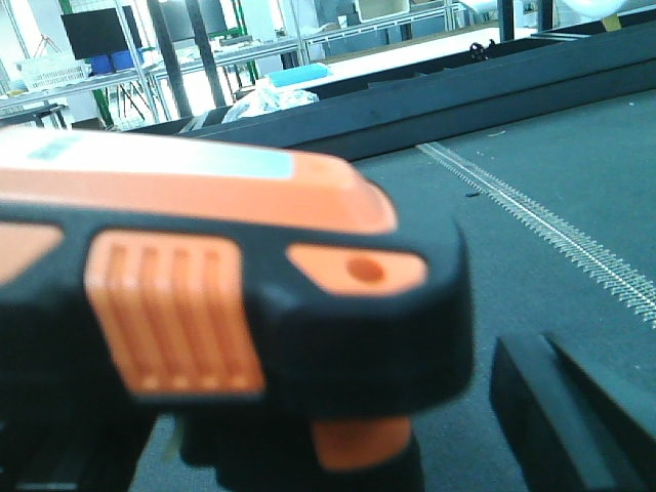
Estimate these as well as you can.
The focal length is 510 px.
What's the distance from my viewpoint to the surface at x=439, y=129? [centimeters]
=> 71 centimeters
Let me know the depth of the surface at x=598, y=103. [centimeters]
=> 71 centimeters
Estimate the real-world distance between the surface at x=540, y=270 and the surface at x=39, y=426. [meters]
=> 0.34 meters
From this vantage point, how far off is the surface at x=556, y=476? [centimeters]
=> 10 centimeters
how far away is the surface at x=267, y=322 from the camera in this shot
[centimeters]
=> 8 centimeters
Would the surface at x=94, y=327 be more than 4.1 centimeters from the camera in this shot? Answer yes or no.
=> Yes
